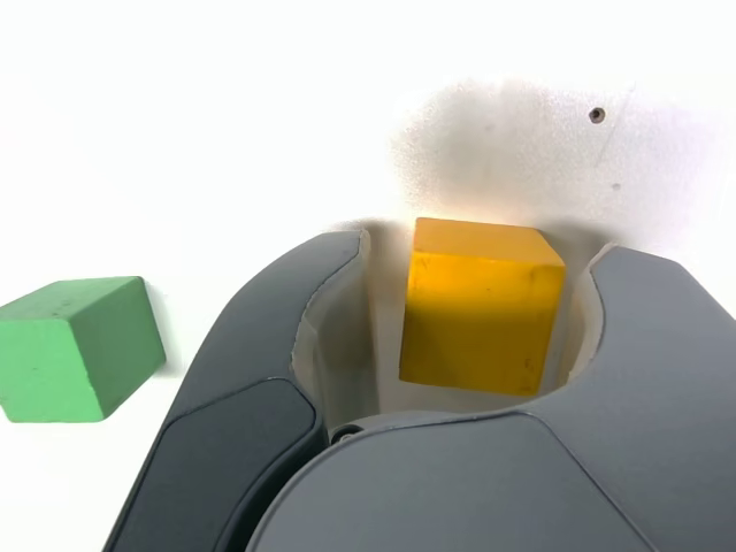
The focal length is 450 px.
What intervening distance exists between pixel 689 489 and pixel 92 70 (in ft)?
0.622

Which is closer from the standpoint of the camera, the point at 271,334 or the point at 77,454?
the point at 271,334

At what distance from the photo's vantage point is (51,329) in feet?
0.469

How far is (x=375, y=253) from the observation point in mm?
161

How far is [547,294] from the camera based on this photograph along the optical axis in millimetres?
117

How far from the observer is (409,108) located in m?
0.142

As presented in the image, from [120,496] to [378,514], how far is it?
22.7cm

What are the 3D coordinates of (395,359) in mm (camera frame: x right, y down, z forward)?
(12, 32, 175)

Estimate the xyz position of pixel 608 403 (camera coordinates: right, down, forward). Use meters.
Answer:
(0.034, 0.018, 0.062)

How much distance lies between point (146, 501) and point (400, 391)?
127 mm

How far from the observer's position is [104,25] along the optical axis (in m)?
0.146

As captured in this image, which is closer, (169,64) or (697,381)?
(697,381)

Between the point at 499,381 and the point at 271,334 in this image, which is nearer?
the point at 271,334

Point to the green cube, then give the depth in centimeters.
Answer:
(78, 349), 14.5 centimeters

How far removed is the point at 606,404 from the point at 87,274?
0.617ft

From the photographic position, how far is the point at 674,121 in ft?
0.435

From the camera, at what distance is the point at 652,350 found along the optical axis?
0.070m

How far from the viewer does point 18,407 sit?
156mm

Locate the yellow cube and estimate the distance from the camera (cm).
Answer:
(481, 304), 12.0 cm
